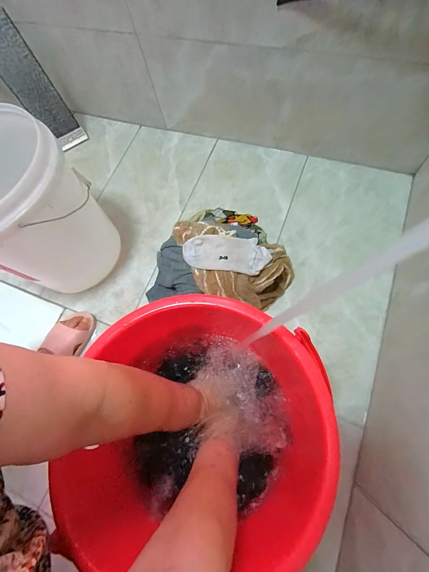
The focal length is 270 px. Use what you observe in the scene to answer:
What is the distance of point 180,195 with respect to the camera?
862 mm

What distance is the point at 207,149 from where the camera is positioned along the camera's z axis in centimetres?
92.7

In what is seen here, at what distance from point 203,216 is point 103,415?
1.865ft

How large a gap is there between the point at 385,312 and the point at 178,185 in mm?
701

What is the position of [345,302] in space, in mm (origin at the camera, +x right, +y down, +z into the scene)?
(338, 41, 700)

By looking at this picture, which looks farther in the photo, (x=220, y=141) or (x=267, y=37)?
(x=220, y=141)

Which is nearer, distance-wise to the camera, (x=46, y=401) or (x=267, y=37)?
(x=46, y=401)

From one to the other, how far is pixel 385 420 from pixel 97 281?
771 millimetres

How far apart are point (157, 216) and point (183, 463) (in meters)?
0.666

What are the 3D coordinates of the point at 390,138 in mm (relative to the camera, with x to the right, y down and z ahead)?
(474, -397, 730)

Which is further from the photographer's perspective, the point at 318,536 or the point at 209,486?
the point at 209,486

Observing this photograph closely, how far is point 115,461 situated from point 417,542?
0.416m

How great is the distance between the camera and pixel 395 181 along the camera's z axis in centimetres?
79.4

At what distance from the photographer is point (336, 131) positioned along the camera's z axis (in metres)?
0.758

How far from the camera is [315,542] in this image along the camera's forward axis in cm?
27.6

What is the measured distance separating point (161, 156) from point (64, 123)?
333 millimetres

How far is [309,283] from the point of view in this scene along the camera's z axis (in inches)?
28.83

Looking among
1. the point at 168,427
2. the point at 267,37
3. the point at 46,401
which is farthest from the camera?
the point at 267,37

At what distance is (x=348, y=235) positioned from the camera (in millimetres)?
765

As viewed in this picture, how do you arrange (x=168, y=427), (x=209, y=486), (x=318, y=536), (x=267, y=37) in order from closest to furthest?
(x=318, y=536) < (x=209, y=486) < (x=168, y=427) < (x=267, y=37)

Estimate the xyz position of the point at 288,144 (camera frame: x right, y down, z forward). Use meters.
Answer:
(0.233, -0.445, 0.855)

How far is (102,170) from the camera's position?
949 mm

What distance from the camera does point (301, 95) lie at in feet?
2.401
